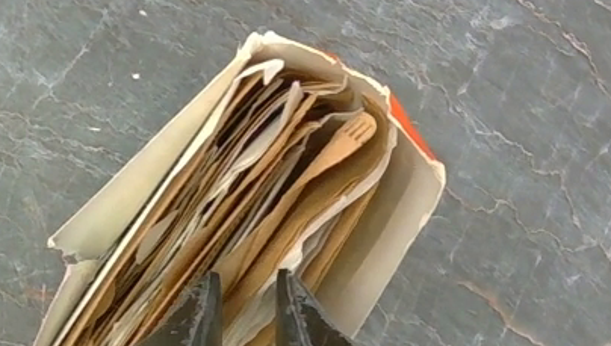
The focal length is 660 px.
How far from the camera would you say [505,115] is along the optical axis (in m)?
0.307

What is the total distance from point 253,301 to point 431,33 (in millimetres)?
188

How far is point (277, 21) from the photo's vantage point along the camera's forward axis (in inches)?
11.07

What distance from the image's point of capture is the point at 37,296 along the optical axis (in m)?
0.252

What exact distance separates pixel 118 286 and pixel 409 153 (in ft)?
0.236

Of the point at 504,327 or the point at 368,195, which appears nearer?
the point at 368,195

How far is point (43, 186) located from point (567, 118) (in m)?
0.236

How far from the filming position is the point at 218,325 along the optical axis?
0.131 meters

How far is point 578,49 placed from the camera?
31.8 cm

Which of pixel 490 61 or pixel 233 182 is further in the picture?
pixel 490 61

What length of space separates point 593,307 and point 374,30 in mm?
167

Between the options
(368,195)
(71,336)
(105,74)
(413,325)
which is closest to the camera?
(71,336)

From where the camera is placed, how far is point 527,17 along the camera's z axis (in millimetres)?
311

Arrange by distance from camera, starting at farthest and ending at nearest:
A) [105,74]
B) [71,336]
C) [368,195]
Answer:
[105,74] → [368,195] → [71,336]

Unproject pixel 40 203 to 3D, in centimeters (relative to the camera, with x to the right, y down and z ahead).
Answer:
(-10.6, 1.2, 25.3)

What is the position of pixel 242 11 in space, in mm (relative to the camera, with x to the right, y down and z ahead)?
(-27, -67, 277)

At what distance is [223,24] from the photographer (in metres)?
0.275

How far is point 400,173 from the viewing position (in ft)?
0.502

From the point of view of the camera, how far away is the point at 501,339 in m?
0.303

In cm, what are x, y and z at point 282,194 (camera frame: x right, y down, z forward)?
(-0.6, 0.5, 15.0)

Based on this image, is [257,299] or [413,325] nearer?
[257,299]

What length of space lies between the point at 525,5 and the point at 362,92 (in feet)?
0.618

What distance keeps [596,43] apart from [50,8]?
0.245 meters
